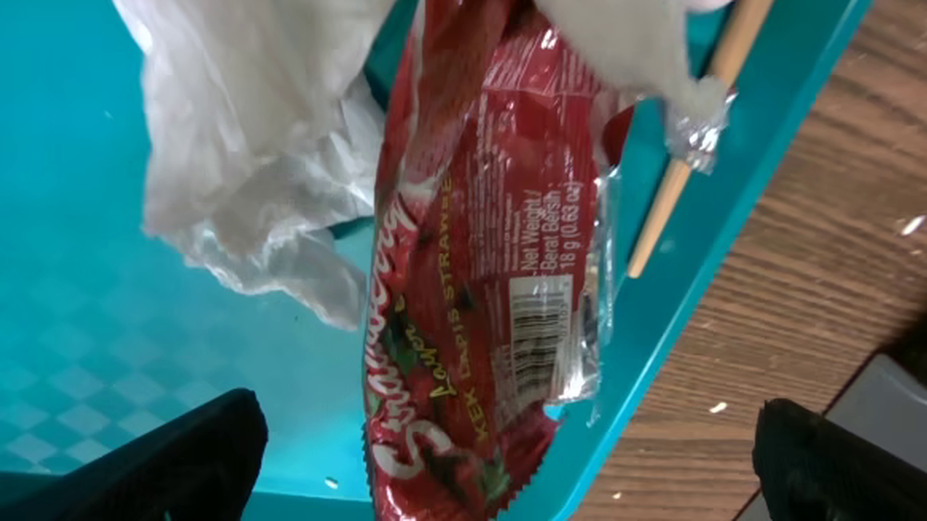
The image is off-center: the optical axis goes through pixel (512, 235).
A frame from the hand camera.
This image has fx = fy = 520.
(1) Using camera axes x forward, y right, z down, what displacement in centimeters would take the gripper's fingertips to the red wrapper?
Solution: (0.4, -0.1, -5.9)
